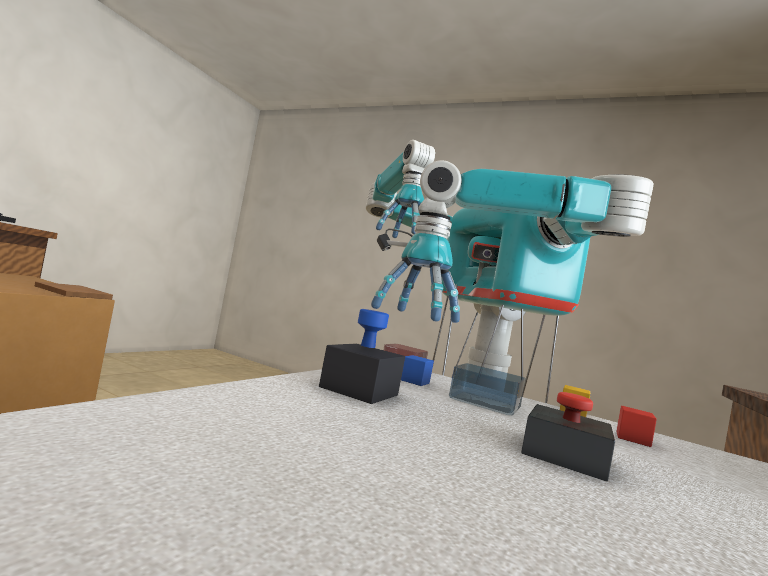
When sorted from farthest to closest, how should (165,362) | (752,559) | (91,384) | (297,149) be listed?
1. (297,149)
2. (165,362)
3. (91,384)
4. (752,559)

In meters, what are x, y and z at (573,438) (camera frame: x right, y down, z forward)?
(0.231, 0.184, 0.512)

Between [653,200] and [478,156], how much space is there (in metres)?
1.336

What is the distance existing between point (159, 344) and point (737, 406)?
14.046 ft

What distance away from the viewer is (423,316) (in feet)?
11.823

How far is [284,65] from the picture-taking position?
3.571 metres

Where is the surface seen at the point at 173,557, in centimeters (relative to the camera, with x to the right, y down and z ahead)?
(-11.9, 15.2, 23.7)

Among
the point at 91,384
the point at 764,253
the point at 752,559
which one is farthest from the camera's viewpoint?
the point at 764,253

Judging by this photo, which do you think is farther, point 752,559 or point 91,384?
point 91,384

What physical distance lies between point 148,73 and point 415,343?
3.218 m

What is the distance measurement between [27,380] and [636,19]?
331.6 cm

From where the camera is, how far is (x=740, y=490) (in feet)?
1.830

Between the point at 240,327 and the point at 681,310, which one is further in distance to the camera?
the point at 240,327

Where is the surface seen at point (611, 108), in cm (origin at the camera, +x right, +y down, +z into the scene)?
(169.0, -133.3, 311.4)

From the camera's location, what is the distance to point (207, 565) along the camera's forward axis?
23.6cm

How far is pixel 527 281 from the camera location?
105.0 centimetres

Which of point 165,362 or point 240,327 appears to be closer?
point 165,362

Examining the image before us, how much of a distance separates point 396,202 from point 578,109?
109.97 inches

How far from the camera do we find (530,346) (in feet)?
10.507

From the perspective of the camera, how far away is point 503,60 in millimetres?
2920

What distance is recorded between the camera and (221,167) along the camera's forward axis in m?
4.345

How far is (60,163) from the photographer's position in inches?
121.52

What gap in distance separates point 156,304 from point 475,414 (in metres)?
3.980
